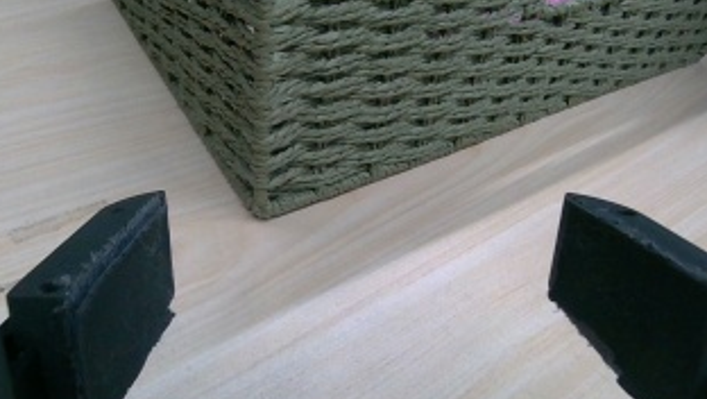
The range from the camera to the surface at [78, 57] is 29 cm.
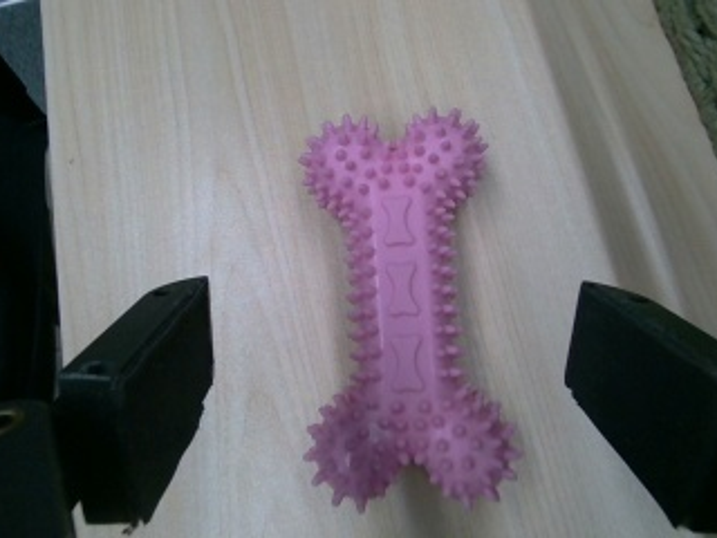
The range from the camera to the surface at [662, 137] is 17 cm.
